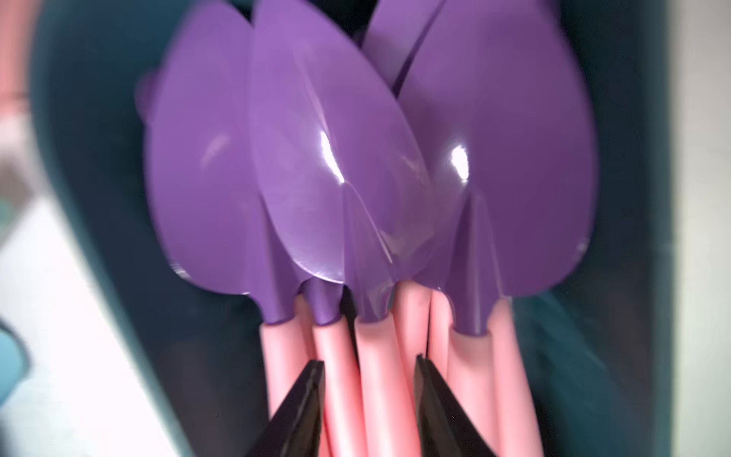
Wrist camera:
The left/right displacement of the dark blue storage box located at x=99, y=158 relative to the tool tip is 3.4 inches left.
The along-axis distance from the fingertips to the dark blue storage box located at x=99, y=158 works out to 0.8 inches.
In the gripper's camera frame, the direction toward the dark blue storage box located at x=99, y=158 is up.
